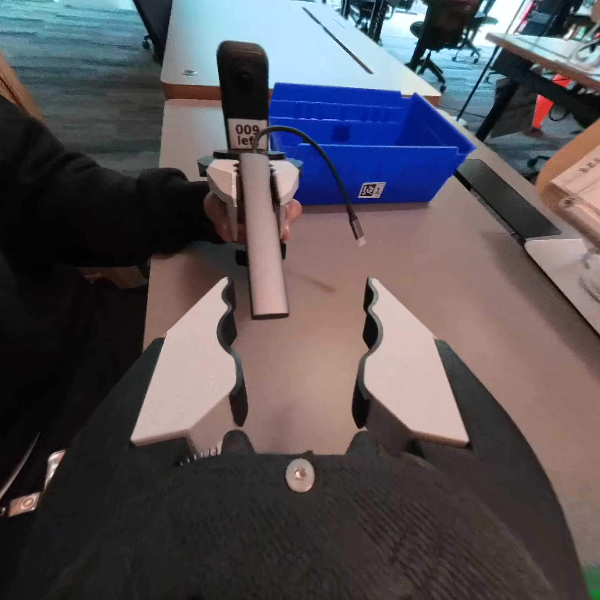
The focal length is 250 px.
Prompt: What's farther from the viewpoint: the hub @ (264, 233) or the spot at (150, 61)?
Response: the spot at (150, 61)

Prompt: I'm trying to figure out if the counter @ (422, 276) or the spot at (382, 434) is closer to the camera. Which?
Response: the spot at (382, 434)

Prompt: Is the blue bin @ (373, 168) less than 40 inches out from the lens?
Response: yes

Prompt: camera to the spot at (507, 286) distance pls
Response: roughly 14.7 inches

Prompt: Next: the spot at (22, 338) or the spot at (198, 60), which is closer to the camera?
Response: the spot at (22, 338)

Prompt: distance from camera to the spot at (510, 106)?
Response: roughly 79.9 inches

